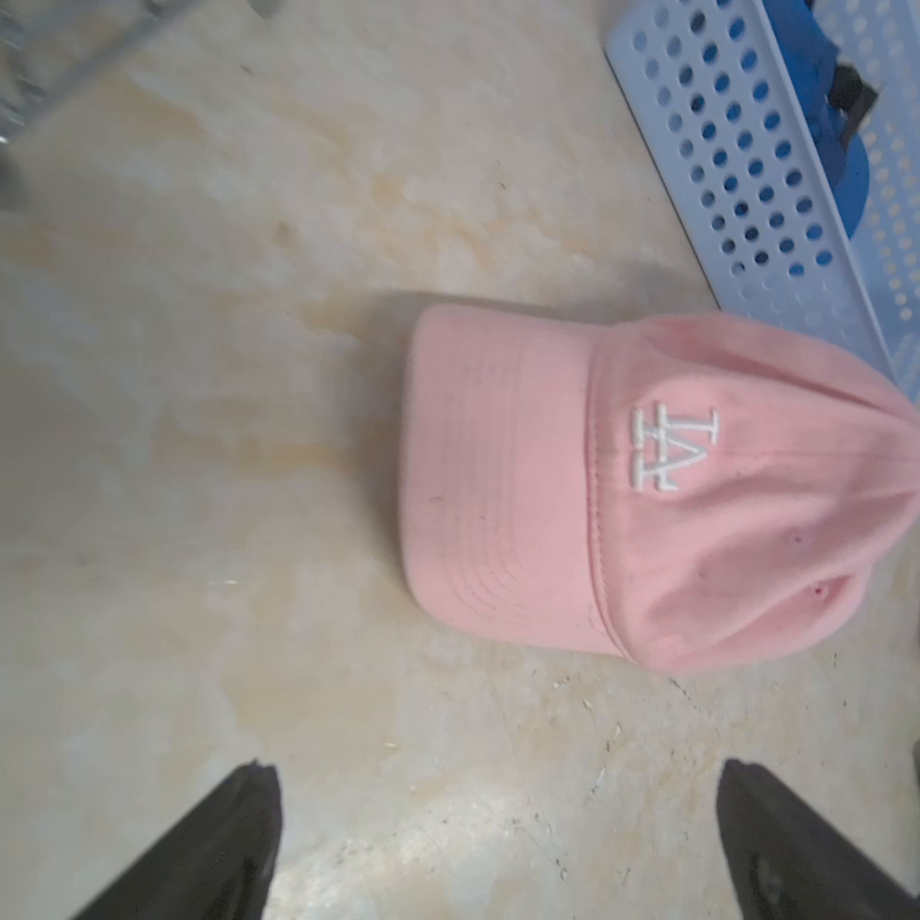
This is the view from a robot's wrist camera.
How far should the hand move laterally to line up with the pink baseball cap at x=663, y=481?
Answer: right 66 mm
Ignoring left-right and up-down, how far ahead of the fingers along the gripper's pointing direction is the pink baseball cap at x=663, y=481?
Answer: around 108 mm
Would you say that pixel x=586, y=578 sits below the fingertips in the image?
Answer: no
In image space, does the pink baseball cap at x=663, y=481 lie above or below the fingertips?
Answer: above
